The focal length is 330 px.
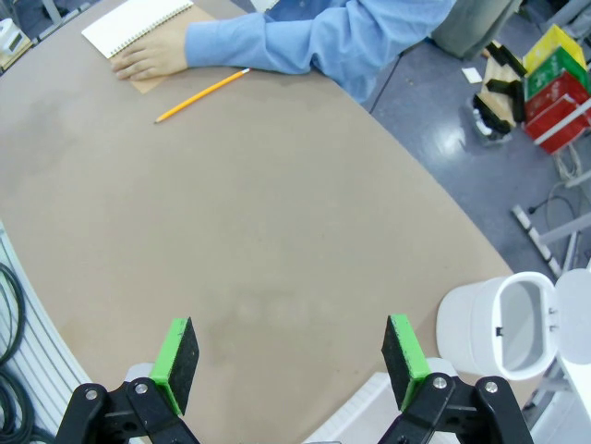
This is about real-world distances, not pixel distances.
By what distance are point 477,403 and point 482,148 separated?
76.02 inches

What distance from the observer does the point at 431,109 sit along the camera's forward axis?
1664 millimetres

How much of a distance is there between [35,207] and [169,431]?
1.737 feet

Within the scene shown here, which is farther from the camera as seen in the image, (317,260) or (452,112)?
(452,112)

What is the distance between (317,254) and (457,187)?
1.38 meters

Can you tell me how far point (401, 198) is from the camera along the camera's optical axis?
50.0 centimetres

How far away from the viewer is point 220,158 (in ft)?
1.58

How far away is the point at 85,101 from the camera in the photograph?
48.1 centimetres

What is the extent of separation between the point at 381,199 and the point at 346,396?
291mm

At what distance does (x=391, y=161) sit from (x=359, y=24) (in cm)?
22.8

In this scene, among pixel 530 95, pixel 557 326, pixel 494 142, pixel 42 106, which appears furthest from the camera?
pixel 530 95

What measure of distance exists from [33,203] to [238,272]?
1.195 feet

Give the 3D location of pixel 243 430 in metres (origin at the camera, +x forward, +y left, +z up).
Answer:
(0.391, 0.070, -0.268)

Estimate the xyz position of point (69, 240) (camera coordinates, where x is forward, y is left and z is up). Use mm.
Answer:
(423, 337, -15)

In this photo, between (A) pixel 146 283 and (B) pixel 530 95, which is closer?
(A) pixel 146 283

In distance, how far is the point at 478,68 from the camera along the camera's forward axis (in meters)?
1.81

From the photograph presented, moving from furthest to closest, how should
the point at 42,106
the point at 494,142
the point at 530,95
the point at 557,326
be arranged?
the point at 530,95
the point at 494,142
the point at 42,106
the point at 557,326

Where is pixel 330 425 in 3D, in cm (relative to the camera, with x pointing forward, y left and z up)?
(37.8, -4.4, -24.9)

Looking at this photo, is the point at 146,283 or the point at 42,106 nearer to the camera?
the point at 146,283

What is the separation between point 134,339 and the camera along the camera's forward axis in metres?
0.40

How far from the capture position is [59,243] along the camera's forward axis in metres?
0.42

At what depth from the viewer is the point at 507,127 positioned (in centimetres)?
155.7

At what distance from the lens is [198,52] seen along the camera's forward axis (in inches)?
18.92
